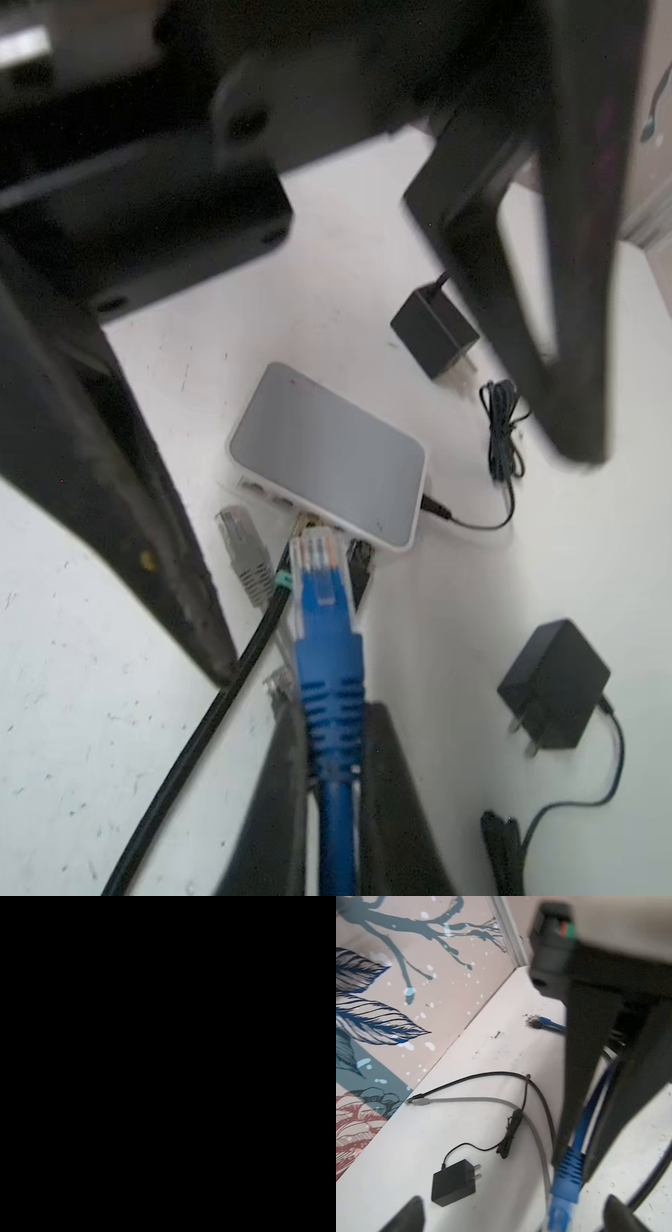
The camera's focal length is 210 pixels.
How big is the gap between the gripper tips and the plug at (566, 1183)?
A) 5 centimetres B) 1 centimetre C) 10 centimetres D) 3 centimetres
D) 3 centimetres
